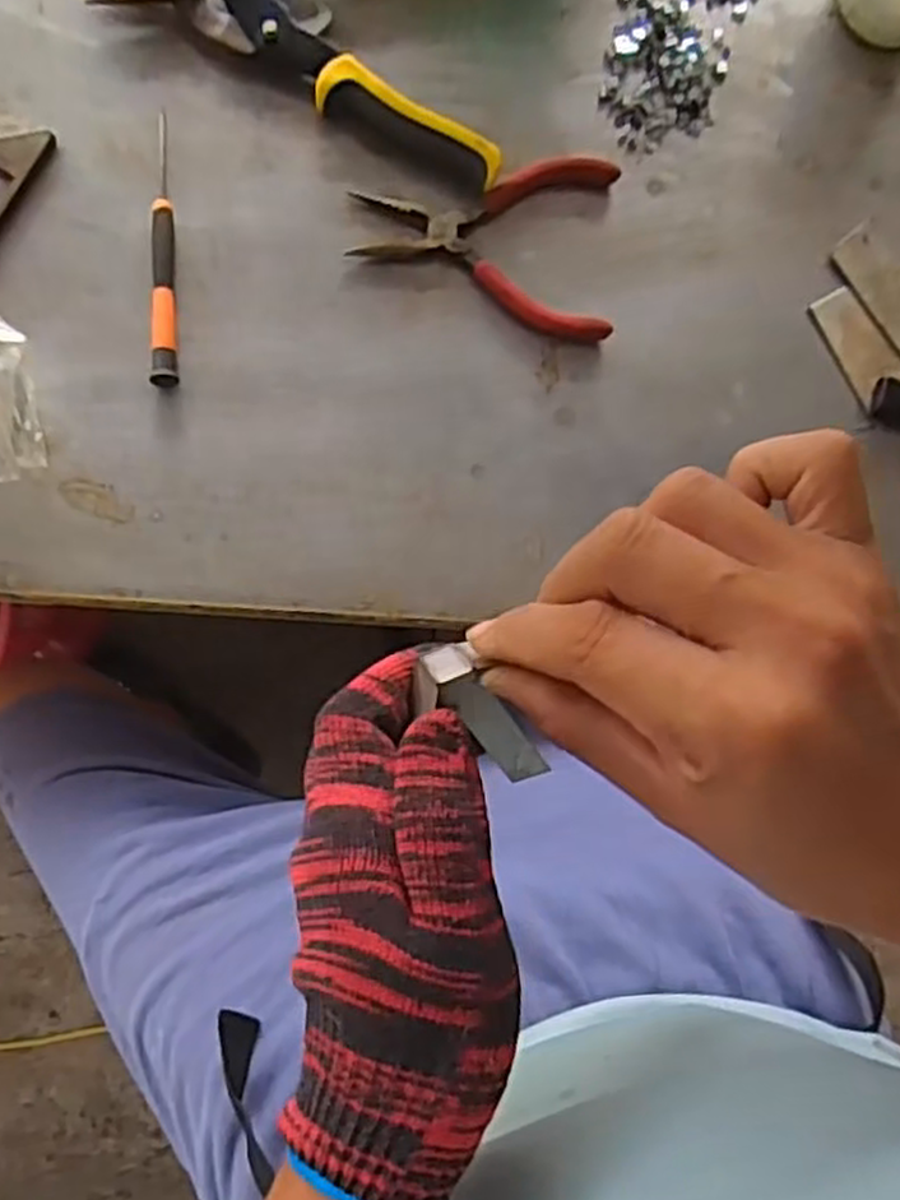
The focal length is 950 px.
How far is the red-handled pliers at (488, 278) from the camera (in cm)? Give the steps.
Edges: (348, 193), (605, 191)
True size parallel to the image plane ≈ 14.1 cm
Size in pixels = √((605 − 348)² + (193 − 191)²) = 257 px
Distance = focal length × true size ÷ size in pixels = 950 × 14.1 ÷ 257 = 52.1 cm
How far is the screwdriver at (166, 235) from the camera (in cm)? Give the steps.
Edges: (165, 114), (163, 389)
True size parallel to the image plane ≈ 14.5 cm
Size in pixels = √((165 − 163)² + (389 − 114)²) = 275 px
Distance = focal length × true size ÷ size in pixels = 950 × 14.5 ÷ 275 = 50.1 cm
